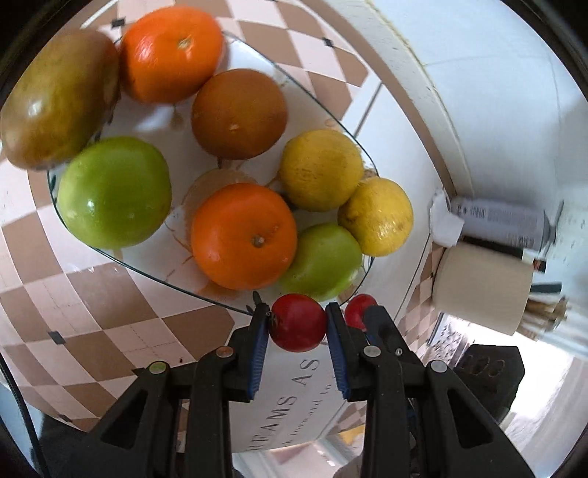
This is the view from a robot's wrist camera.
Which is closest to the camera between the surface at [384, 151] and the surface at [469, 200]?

the surface at [384, 151]

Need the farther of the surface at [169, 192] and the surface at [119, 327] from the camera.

the surface at [119, 327]

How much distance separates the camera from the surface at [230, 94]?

8.1 centimetres

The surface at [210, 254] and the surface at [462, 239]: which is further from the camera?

the surface at [462, 239]

